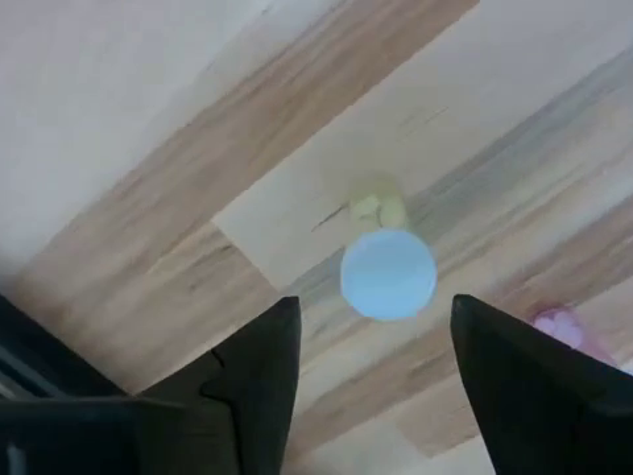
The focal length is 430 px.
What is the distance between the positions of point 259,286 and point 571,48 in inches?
6.03

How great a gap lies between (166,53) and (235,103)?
29mm

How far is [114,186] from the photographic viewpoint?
0.588 ft

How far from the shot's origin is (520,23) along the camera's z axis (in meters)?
0.143

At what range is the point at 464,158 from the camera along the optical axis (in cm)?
16.3

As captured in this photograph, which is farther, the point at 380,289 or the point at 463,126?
the point at 463,126

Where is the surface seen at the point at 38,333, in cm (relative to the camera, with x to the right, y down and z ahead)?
(-13.2, 4.6, 20.8)

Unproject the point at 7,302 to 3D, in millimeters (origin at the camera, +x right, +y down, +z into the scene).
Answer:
(-145, 31, 205)

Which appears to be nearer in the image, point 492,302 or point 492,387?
point 492,387

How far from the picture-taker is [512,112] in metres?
0.155

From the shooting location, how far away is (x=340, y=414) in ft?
0.729

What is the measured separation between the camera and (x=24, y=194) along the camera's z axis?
183mm

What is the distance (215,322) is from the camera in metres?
0.203

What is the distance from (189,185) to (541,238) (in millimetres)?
148

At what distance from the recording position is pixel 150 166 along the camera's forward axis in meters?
0.175

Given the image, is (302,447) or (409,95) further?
(302,447)
